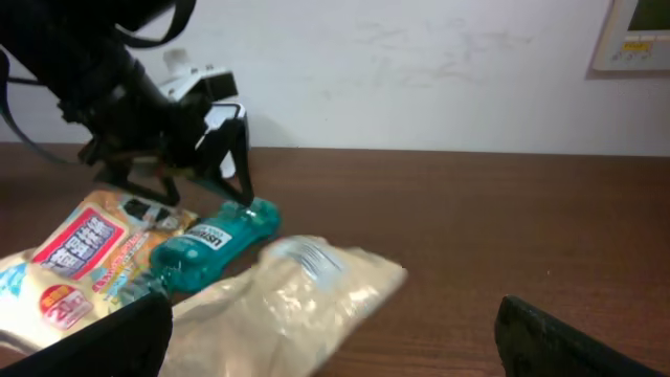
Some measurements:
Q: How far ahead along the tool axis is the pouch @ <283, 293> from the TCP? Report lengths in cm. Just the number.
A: 14.3
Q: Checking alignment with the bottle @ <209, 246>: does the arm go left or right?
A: left
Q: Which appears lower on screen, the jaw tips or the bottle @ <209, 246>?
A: the jaw tips
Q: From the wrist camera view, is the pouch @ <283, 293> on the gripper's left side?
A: yep
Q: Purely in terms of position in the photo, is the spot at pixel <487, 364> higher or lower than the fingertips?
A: lower
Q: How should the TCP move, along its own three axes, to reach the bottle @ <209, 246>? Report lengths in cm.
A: left: 12.3 / down: 12.2 / forward: 20.9
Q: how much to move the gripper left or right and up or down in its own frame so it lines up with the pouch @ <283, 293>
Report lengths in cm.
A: left: 4.1 / down: 12.2
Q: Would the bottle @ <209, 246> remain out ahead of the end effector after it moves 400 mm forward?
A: nope
